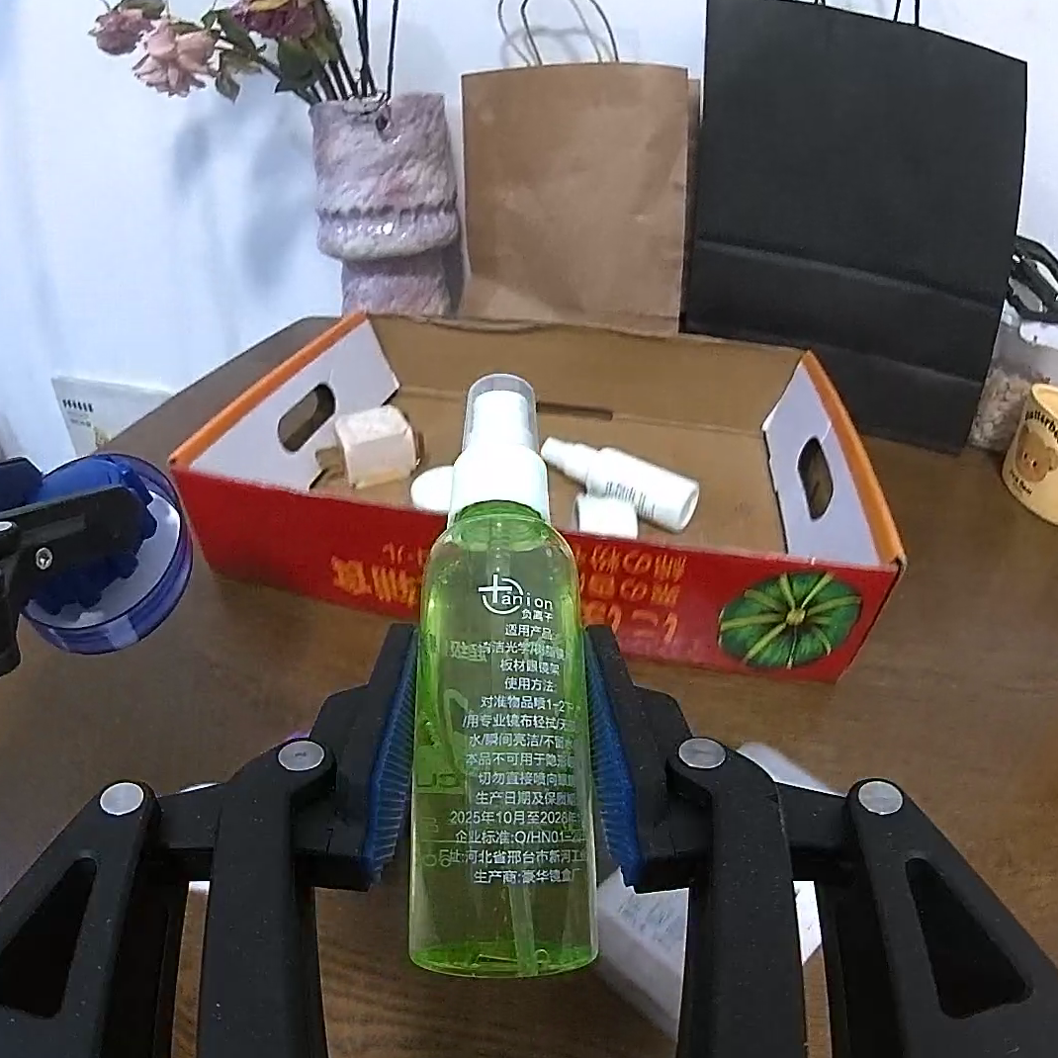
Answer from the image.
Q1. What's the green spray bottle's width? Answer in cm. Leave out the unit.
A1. 2.9

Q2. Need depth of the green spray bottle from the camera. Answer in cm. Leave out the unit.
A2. 8.6

